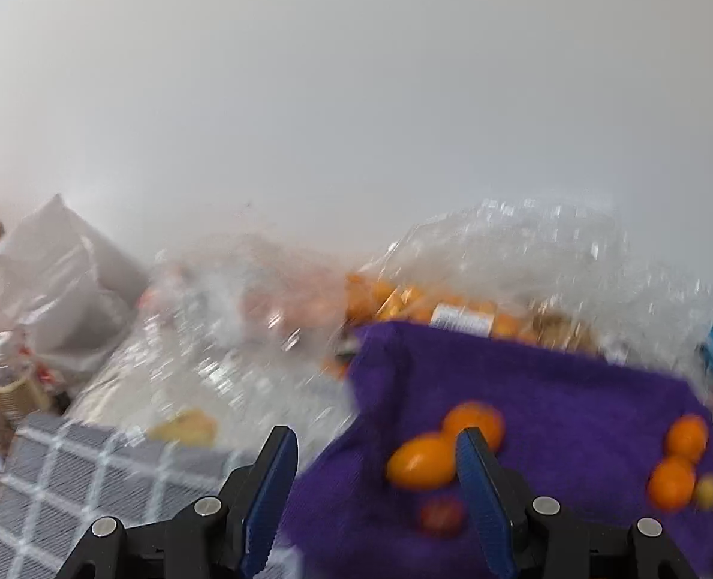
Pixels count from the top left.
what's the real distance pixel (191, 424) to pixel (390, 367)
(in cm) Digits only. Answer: 14.5
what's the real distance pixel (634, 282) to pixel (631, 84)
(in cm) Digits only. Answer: 26.0
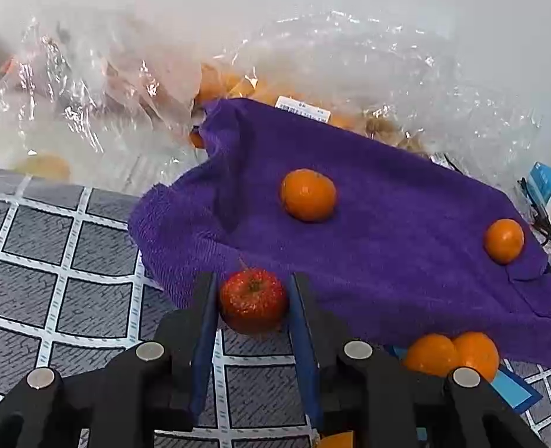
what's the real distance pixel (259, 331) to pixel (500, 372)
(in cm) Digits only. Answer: 21.0
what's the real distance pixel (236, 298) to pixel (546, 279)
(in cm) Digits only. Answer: 32.5
